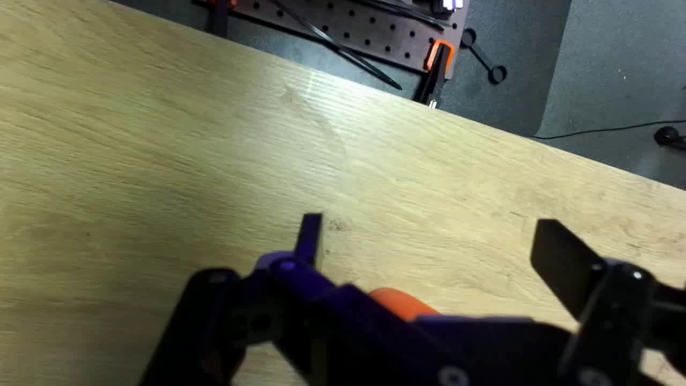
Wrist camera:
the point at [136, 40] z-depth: 30.1 centimeters
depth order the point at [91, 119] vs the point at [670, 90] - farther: the point at [670, 90]
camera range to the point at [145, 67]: 30.5 centimeters
